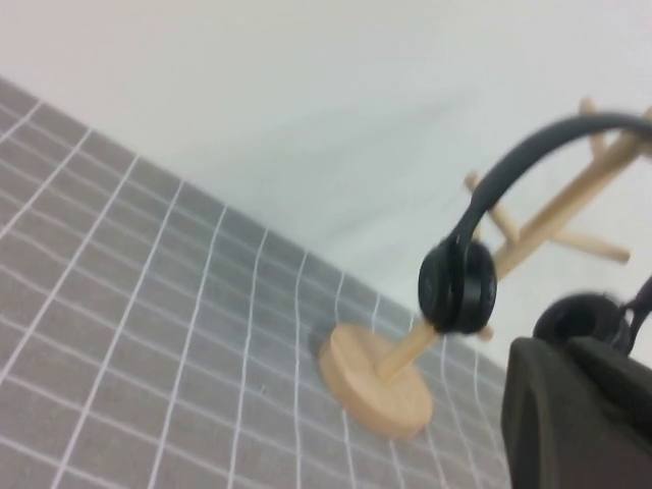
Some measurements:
[request] Any idea how far the spot at pixel x=89, y=18 is from the stand at x=376, y=380? (Unit: millimeters) Format: JSON
[reply] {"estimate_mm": 416}
[request] Taking depth into account, what's the distance between the spot at pixel x=112, y=130 and the spot at pixel x=383, y=463? (Unit: millimeters) Format: JSON
[reply] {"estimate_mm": 404}
[request] Determine the distance from the spot at pixel x=402, y=91 to the spot at pixel x=182, y=327. (Unit: millimeters) Format: JSON
[reply] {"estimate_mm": 312}
[request] Does the spot at pixel x=428, y=153 lie farther from the camera than the headphones at x=458, y=286? Format: JSON
[reply] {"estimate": true}
